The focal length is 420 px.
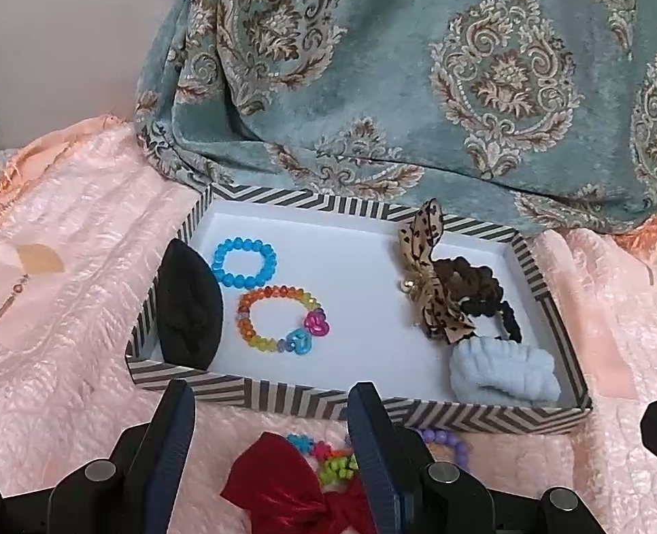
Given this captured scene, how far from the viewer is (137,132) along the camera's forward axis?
461 mm

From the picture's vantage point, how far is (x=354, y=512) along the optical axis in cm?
19.7

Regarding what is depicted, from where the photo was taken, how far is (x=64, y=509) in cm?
5.4

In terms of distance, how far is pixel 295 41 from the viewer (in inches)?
18.86

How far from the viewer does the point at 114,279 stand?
0.992 feet

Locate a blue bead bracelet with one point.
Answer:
(245, 260)

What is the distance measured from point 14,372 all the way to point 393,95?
0.490 m

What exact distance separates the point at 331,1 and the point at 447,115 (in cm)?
19.6

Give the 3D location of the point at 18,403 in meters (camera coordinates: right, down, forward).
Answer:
(-0.193, 0.084, 0.201)

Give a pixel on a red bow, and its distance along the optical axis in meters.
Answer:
(298, 511), 0.191 meters

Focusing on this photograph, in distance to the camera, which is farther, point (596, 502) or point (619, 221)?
point (619, 221)

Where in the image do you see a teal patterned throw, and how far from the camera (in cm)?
[445, 18], 45.1 cm

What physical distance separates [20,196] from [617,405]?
0.664 m

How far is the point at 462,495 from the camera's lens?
0.229 feet

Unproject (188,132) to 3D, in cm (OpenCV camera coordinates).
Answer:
(-16.8, -16.8, 48.0)

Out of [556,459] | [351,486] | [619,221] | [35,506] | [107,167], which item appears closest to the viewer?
[35,506]

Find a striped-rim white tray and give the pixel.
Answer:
[342, 404]

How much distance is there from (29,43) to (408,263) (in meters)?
0.660

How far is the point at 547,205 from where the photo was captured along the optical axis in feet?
1.639

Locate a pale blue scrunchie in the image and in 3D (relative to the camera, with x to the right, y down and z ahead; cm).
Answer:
(506, 377), at (12.5, 7.3, 26.5)

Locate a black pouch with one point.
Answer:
(186, 305)

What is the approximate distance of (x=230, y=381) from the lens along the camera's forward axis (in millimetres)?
235

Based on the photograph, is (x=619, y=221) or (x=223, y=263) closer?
(x=223, y=263)
